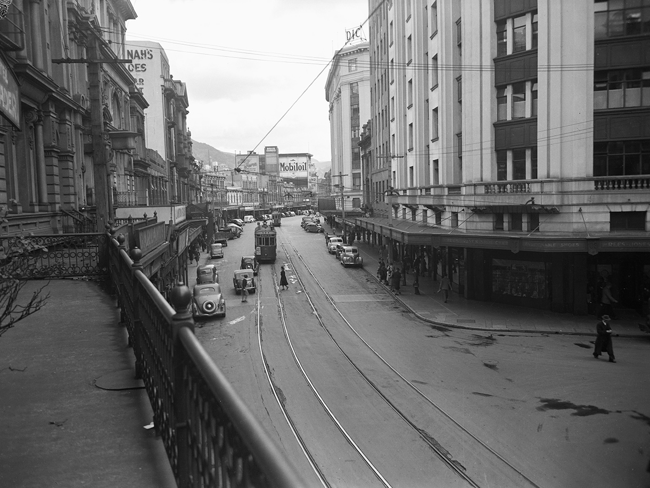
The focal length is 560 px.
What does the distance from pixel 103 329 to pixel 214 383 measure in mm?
7558

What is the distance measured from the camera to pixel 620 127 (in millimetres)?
24955

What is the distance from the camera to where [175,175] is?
78.4 m

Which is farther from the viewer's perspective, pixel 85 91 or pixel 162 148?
pixel 162 148

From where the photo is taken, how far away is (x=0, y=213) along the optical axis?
6493mm

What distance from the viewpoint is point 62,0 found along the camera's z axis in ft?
95.3

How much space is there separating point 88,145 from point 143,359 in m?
30.1

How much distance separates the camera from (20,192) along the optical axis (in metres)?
22.9

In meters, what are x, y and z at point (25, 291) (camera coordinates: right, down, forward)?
(-6.91, 1.09, 12.76)

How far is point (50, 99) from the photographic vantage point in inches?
1004

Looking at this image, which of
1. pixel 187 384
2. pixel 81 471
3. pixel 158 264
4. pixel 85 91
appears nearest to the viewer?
pixel 187 384

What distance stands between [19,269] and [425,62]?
3376 cm

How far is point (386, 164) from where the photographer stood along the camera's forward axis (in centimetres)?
5927

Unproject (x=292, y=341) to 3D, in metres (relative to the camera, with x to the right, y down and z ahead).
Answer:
(-1.29, 3.88, 22.15)

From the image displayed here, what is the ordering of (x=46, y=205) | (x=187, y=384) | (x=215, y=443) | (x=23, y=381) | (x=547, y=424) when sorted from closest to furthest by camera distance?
(x=215, y=443) < (x=187, y=384) < (x=23, y=381) < (x=547, y=424) < (x=46, y=205)

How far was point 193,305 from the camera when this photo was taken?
91.8 feet

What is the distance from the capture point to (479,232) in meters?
28.4

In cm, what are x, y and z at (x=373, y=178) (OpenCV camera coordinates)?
(606, -815, 6942)

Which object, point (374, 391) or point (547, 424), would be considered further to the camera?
point (374, 391)

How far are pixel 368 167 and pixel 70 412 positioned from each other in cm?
7128

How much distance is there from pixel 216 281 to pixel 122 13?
2840cm

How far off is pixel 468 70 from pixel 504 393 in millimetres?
19274

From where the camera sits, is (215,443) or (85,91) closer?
(215,443)
